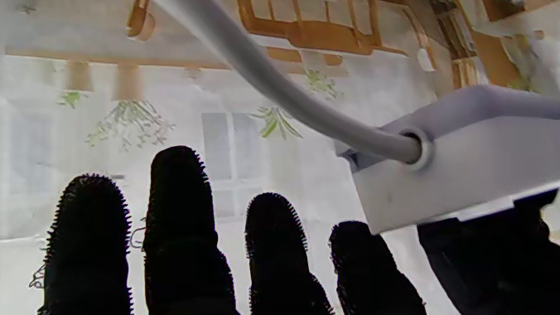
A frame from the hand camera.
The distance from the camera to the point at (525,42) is 44.6 in.
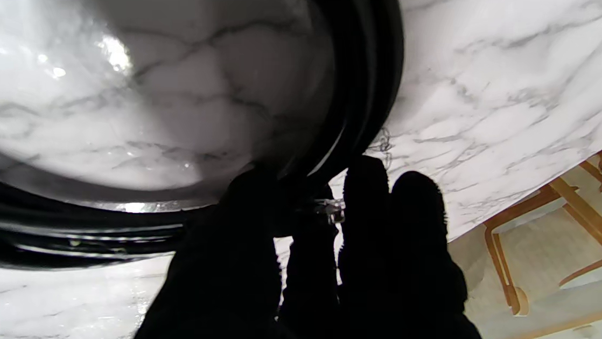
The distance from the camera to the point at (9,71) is 2.6 in.
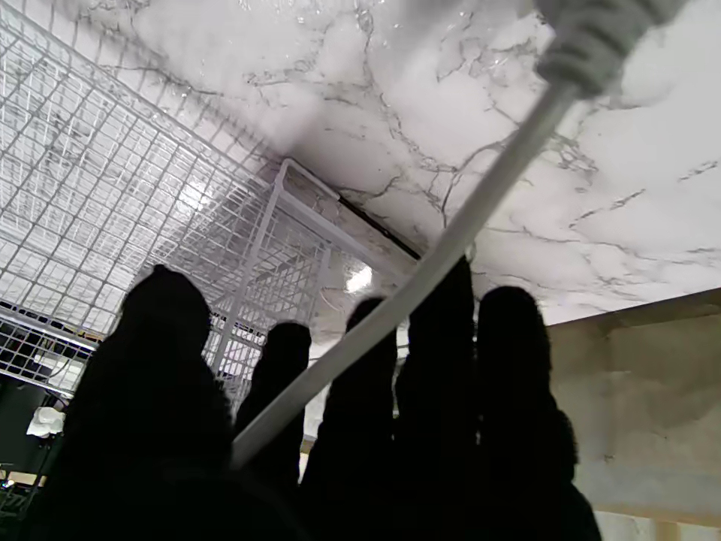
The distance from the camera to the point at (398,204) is 12.3 in.
